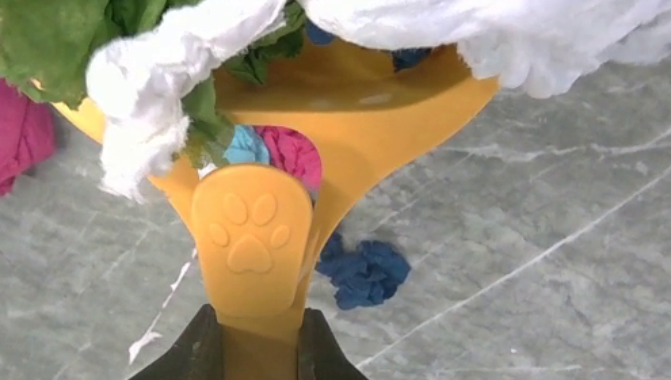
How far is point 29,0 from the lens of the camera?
0.255ft

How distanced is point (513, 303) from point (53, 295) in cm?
30.0

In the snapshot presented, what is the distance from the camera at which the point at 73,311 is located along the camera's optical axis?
37.3 cm

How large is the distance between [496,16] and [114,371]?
1.232ft

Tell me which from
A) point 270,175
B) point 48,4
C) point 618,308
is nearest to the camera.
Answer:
point 48,4

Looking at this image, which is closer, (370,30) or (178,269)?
(370,30)

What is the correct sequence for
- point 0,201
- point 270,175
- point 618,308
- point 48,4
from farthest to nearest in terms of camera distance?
point 618,308 > point 0,201 > point 270,175 > point 48,4

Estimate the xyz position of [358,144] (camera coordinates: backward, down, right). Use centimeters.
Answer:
(-10.9, -0.8, 0.4)

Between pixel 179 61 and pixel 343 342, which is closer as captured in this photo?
pixel 179 61

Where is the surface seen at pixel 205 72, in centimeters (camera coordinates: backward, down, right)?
(-8.9, -1.8, -2.0)

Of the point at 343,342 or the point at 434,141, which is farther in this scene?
the point at 343,342

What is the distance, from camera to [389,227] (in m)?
0.366

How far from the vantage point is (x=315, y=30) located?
4.38 inches

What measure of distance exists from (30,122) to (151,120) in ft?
0.899

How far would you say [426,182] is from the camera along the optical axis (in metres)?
0.360

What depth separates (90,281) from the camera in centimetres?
36.9

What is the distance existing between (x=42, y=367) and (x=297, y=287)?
0.348 metres

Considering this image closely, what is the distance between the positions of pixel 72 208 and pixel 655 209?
357 millimetres

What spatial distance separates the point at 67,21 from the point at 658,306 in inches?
15.75

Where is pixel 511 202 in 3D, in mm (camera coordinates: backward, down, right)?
(-365, 9, 105)

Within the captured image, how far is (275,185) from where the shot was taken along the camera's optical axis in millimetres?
104

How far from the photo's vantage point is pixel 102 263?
1.202 ft

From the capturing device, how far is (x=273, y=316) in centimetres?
11.7
